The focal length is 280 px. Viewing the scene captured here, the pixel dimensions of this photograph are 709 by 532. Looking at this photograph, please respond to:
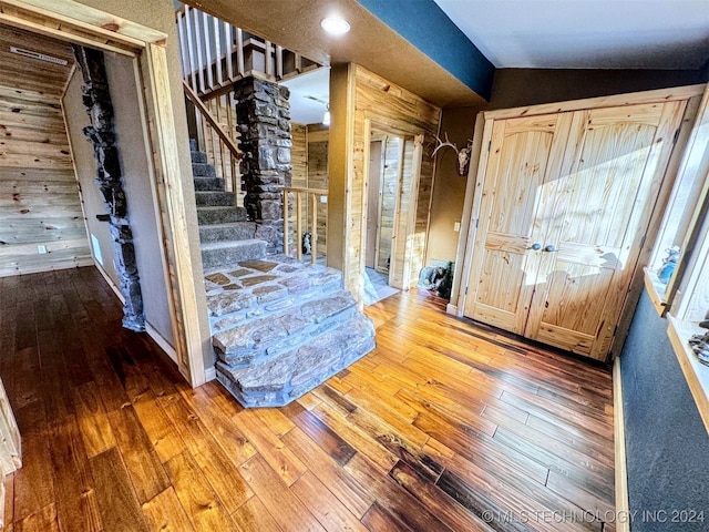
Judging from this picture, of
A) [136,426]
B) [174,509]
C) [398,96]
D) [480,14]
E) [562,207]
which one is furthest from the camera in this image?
[398,96]

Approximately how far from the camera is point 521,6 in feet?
5.70

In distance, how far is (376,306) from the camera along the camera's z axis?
3.47 meters

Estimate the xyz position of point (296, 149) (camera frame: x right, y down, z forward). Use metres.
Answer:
(-1.12, -2.26, 5.46)

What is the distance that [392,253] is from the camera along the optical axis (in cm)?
400

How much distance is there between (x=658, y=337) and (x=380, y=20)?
233 centimetres

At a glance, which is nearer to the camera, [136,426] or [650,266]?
[136,426]

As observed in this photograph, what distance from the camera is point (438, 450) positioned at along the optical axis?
1.58 metres

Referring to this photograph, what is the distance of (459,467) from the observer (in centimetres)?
149

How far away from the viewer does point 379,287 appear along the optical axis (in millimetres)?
4078

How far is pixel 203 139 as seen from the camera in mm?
3988

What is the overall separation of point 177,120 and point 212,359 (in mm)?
1563

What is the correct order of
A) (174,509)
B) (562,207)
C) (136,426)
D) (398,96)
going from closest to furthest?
(174,509) → (136,426) → (562,207) → (398,96)

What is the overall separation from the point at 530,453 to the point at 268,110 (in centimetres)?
372

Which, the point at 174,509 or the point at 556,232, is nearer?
the point at 174,509

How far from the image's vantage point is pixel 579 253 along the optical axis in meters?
2.36

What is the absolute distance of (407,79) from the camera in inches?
102

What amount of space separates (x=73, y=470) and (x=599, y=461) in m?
2.74

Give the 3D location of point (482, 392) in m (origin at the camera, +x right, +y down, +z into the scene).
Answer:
(0.92, 0.92, 2.04)

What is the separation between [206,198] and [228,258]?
3.38ft

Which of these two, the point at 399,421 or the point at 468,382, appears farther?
the point at 468,382

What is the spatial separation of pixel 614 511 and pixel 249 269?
9.72 feet

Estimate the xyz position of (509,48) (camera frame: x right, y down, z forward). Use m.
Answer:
(1.34, -1.89, 2.46)
